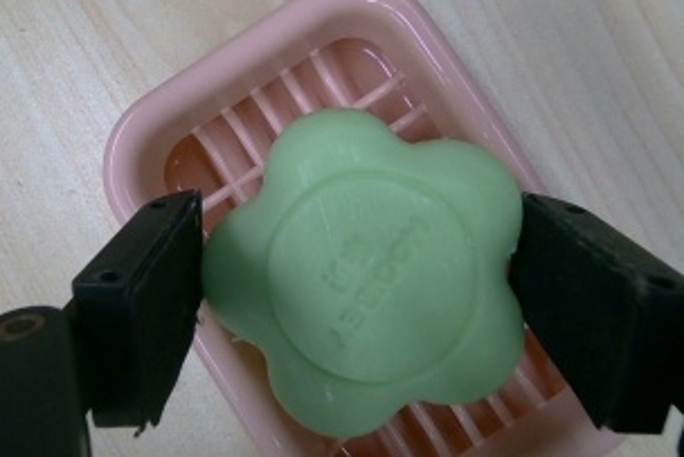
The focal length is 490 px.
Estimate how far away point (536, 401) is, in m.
0.120
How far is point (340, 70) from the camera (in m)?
0.124
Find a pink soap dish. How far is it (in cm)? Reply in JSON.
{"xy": [347, 50], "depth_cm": 12.6}
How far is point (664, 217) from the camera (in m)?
0.136
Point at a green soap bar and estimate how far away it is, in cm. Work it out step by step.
Position in the image: (354, 262)
Endpoints: (203, 276), (505, 270)
Size in the image = √((505 − 203)² + (276 − 270)²) = 302 px
Physical size ≈ 5.0 cm
Depth = focal length × physical size / size in the image = 490 × 5.0 / 302 = 8.1 cm
